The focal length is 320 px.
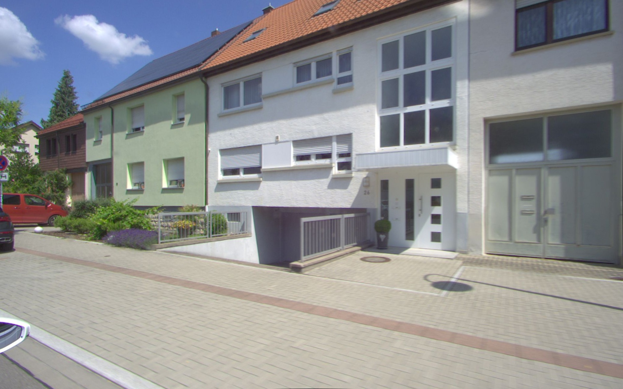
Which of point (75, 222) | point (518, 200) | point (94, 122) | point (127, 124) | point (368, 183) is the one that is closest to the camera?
point (518, 200)

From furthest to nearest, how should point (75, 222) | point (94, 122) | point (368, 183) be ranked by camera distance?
point (94, 122) → point (75, 222) → point (368, 183)

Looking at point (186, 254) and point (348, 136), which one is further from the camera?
point (348, 136)

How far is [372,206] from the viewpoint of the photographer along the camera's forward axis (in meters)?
9.94

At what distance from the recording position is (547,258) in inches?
306

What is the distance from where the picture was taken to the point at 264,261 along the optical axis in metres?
13.3

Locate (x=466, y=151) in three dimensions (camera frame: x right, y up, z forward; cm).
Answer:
(411, 126, 848)

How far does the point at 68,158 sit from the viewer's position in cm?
2176

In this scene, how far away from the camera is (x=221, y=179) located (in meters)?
13.8

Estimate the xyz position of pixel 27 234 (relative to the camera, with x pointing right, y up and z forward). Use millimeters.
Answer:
(-11967, -1381, 13417)

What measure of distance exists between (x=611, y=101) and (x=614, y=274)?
11.7 feet

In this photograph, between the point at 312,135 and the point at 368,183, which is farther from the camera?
the point at 312,135

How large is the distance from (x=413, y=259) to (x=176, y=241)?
6.95m

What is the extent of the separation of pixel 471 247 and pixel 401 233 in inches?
76.0

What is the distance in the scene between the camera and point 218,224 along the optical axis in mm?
11755

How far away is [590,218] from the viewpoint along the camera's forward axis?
7349 millimetres

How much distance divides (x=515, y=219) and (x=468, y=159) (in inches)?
73.9

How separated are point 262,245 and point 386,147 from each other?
643 cm

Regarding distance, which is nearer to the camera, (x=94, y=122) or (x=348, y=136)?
(x=348, y=136)

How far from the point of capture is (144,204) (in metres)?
16.6

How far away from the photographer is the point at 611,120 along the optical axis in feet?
24.9

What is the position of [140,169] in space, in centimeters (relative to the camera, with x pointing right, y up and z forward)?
(-939, 163, 1740)

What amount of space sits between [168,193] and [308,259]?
762 cm
